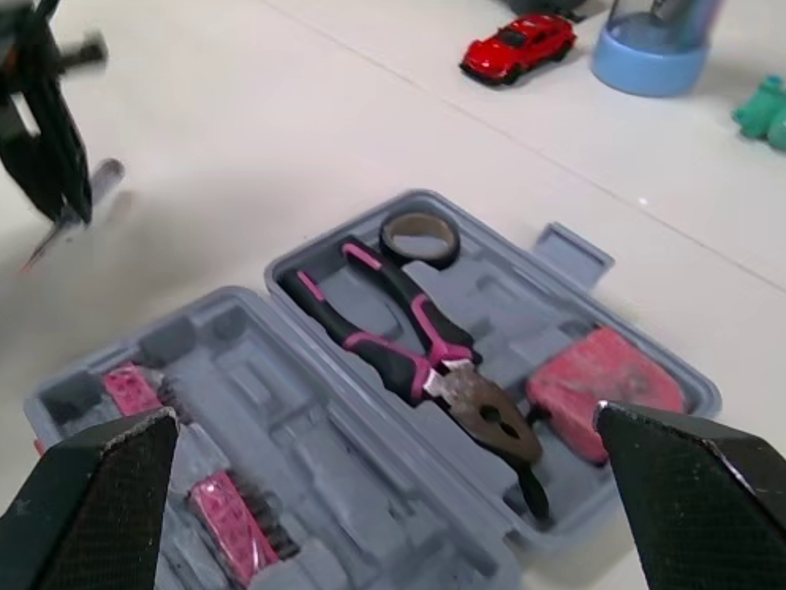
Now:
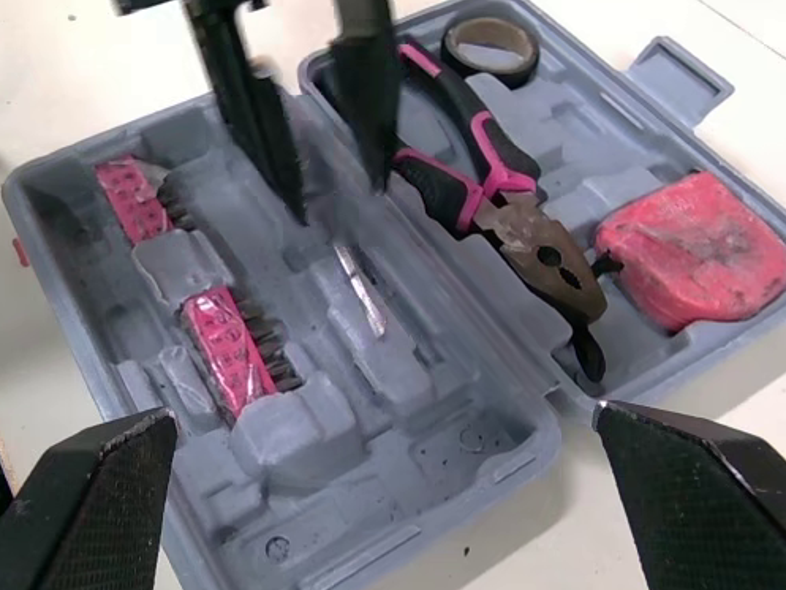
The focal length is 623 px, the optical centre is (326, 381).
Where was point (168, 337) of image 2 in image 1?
[179, 521]
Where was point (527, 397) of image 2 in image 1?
[488, 538]
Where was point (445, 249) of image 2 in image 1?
[404, 417]
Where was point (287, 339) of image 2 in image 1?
[281, 510]
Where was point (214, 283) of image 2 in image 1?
[214, 469]
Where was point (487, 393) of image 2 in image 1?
[455, 537]
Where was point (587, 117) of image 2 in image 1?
[506, 286]
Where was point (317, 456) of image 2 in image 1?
out of view
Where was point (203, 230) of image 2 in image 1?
[199, 421]
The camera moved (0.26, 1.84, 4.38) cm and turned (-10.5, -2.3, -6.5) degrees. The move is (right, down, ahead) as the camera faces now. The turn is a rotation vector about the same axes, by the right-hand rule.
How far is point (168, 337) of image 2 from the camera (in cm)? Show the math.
In image 1: (179, 521)
Lens distortion: small
Without the rotation = (179, 521) rotated by (10.5, 2.3, 6.5) degrees = (200, 389)
Parallax in y = 389 − 337 = 52 px
Pixels from centre = 389 − 381 = 8 px
Depth = (focal length × move down − pixels from centre × move ahead) / parallax = (623 × 1.84 − 8 × 4.38) / 52 = (1146.32 − 35.04) / 52 = 1111.28 / 52 = 21.4 cm
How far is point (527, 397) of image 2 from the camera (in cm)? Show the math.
In image 1: (488, 538)
Lens distortion: small
Without the rotation = (488, 538) rotated by (10.5, 2.3, 6.5) degrees = (497, 440)
Parallax in y = 440 − 397 = 43 px
Pixels from centre = 440 − 381 = 59 px
Depth = (focal length × move down − pixels from centre × move ahead) / parallax = (623 × 1.84 − 59 × 4.38) / 43 = (1146.32 − 258.42) / 43 = 887.9 / 43 = 20.6 cm
